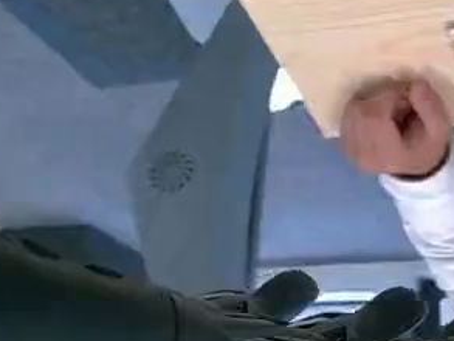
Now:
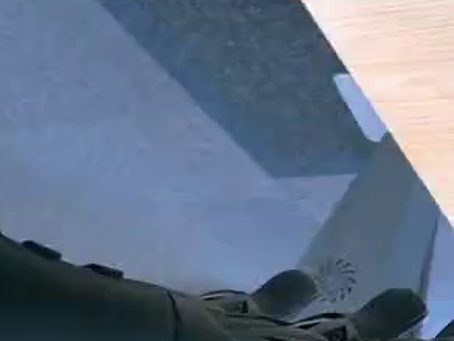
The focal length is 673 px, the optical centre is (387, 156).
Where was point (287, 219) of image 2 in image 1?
[118, 132]
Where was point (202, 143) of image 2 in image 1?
[18, 53]
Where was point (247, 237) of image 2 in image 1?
[76, 155]
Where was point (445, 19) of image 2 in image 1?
out of view
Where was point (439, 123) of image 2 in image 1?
out of view
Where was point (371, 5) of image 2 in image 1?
out of view
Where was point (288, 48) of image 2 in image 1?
out of view
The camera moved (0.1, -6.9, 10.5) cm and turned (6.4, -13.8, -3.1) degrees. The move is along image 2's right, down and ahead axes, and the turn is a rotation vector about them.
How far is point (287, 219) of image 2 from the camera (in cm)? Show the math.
In image 1: (118, 132)
Lens distortion: small
Without the rotation = (118, 132) rotated by (-6.4, 13.8, 3.1) degrees = (292, 197)
Disparity in y = 197 - 219 = -22 px
Pixels from centre = 197 - 156 = 41 px
Depth = (focal length * move down - pixels from centre * move ahead) / disparity = (673 * (-6.9) - 41 * 10.5) / (-22) = (-4643.7 - 430.5) / (-22) = -5074.2 / (-22) = 230.6 cm
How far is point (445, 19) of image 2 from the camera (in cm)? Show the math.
In image 1: out of view, so can't triangulate
Depth by eye: about 28.4 cm
